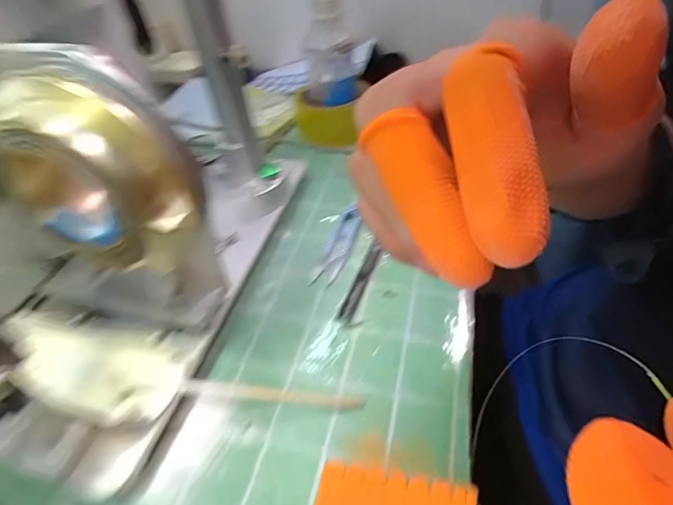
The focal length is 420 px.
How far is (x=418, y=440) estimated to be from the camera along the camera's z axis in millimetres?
265

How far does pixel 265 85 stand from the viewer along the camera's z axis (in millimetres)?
656

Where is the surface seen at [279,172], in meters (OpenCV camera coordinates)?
(-0.055, -0.077, 0.403)

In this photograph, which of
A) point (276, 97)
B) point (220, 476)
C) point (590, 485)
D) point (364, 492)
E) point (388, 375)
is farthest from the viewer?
point (276, 97)

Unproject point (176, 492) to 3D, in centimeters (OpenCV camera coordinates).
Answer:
(-9.7, 14.6, 25.4)

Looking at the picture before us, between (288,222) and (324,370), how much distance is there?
0.590 ft

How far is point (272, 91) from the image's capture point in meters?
0.644

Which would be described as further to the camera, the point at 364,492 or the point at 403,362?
the point at 403,362

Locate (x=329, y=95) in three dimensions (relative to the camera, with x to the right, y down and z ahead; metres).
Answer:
(-0.008, -0.189, 0.502)

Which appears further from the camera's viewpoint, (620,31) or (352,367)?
(352,367)

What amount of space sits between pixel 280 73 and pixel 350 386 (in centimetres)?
55.2

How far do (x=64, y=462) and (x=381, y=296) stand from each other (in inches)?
9.36

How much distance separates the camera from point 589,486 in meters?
0.064

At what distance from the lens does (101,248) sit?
23.8 centimetres

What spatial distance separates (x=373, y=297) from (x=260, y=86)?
1.479ft

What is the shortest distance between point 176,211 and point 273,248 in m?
0.181

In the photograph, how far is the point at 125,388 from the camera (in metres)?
0.272

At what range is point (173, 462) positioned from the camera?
10.57 inches

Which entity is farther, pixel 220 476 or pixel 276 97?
pixel 276 97

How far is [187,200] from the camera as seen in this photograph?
0.229 meters

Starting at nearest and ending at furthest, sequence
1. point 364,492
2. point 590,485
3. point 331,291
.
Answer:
point 590,485 < point 364,492 < point 331,291

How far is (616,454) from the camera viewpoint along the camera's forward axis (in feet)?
0.217

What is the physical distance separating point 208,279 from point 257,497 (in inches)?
5.81
